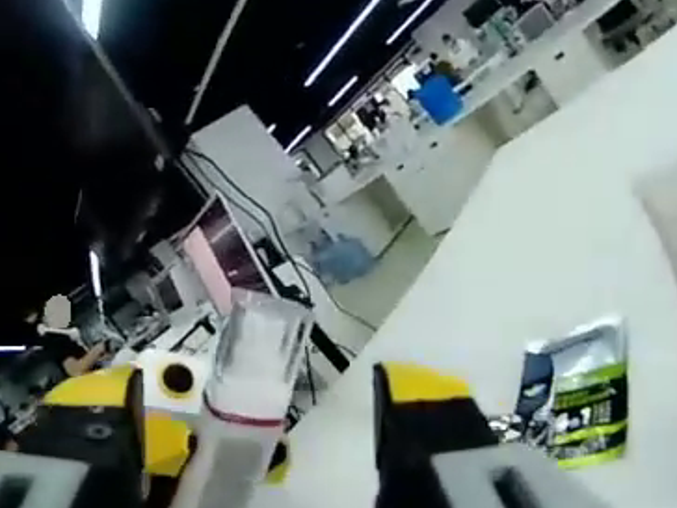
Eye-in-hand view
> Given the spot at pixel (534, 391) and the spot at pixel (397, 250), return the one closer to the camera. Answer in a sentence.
Of the two, the spot at pixel (534, 391) and the spot at pixel (397, 250), the one nearest the camera is the spot at pixel (534, 391).
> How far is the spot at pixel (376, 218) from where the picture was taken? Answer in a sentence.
The z-distance from the camera to the spot at pixel (376, 218) is 12.5 feet.
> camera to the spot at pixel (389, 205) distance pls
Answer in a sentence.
The spot at pixel (389, 205) has a depth from the camera of 12.5 feet.
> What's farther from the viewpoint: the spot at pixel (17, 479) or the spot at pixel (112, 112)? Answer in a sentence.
Ranking the spot at pixel (17, 479) and the spot at pixel (112, 112) by depth, the farther comes out as the spot at pixel (112, 112).
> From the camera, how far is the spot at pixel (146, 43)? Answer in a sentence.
Looking through the camera, the spot at pixel (146, 43) is about 8.0 feet away.
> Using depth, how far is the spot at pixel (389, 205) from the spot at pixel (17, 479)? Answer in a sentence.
Taking depth into account, the spot at pixel (389, 205) and the spot at pixel (17, 479) are 12.6 feet apart.
